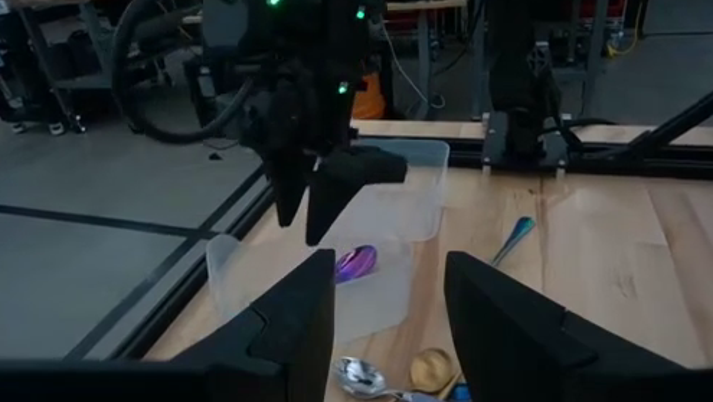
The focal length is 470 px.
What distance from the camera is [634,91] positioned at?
3052 mm

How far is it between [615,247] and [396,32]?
322.4cm

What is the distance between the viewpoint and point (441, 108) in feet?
10.329

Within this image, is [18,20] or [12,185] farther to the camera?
[18,20]

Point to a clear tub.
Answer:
[405,192]

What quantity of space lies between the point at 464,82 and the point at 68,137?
3.066 m

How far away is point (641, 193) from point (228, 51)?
0.589 metres

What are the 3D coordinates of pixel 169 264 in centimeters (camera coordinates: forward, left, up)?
(206.1, 82.9, -28.0)

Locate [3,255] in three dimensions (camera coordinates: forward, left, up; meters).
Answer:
(2.250, 1.720, -0.267)

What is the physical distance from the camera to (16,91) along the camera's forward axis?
11.921 ft

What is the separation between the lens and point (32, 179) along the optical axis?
298.8 centimetres

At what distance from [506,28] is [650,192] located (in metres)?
0.304

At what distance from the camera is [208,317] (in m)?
0.524

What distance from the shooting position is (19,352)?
5.530 ft

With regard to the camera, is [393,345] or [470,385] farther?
[393,345]

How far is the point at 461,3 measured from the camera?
260.1 centimetres

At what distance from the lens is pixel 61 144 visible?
3428 millimetres

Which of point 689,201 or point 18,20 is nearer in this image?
point 689,201
